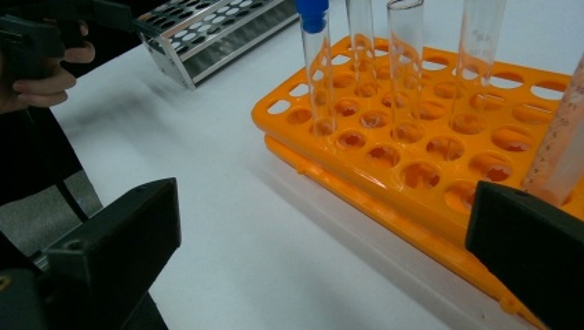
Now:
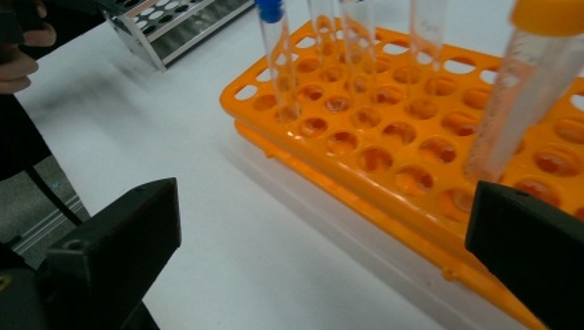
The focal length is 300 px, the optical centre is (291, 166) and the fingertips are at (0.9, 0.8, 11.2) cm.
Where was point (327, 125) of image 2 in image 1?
[364, 140]
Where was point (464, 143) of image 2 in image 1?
[520, 159]
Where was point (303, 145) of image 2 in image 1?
[338, 159]
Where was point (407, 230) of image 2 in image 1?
[452, 250]
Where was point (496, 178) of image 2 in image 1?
[561, 198]
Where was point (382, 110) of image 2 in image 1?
[424, 125]
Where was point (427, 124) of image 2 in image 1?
[476, 139]
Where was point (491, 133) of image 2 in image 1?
[554, 152]
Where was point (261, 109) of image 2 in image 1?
[294, 123]
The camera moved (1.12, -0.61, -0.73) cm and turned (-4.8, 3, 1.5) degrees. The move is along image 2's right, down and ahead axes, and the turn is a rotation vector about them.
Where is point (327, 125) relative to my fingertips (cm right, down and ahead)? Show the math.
In image 1: (364, 140)
Lens distortion: small
Without the rotation = (364, 140) rotated by (4.8, -3, -1.5) degrees = (347, 113)
Shift in x = 347 − 327 = 20 px
Pixels from centre = 347 − 291 = 56 px
Depth = (focal length × move right − pixels from centre × move ahead) / shift = (300 × 1.12 − 56 × (-0.73)) / 20 = (336 − (-40.88)) / 20 = 376.88 / 20 = 18.8 cm
Right of the camera = (x − centre x) × depth / focal length = (327 − 291) × 18.8 / 300 = 2.3 cm
Down from the camera = (y − centre y) × depth / focal length = (125 − 166) × 18.8 / 300 = -2.6 cm
From the fingertips = (right, down, depth) − fingertips = (2.3, -2.6, 18.8) − (0.9, 0.8, 11.2) = (1.4, -3.4, 7.6) cm
If I closed now, would that point be between the fingertips? no
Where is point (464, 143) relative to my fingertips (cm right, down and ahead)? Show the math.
In image 1: (520, 159)
Lens distortion: small
Without the rotation = (520, 159) rotated by (4.8, -3, -1.5) degrees = (497, 129)
Shift in x = 497 − 464 = 33 px
Pixels from centre = 497 − 291 = 206 px
Depth = (focal length × move right − pixels from centre × move ahead) / shift = (300 × 1.12 − 206 × (-0.73)) / 33 = (336 − (-150.38)) / 33 = 486.38 / 33 = 14.7 cm
Right of the camera = (x − centre x) × depth / focal length = (464 − 291) × 14.7 / 300 = 8.5 cm
Down from the camera = (y − centre y) × depth / focal length = (143 − 166) × 14.7 / 300 = -1.1 cm
From the fingertips = (right, down, depth) − fingertips = (8.5, -1.1, 14.7) − (0.9, 0.8, 11.2) = (7.6, -1.9, 3.5) cm
If I closed now, would that point be between the fingertips? no
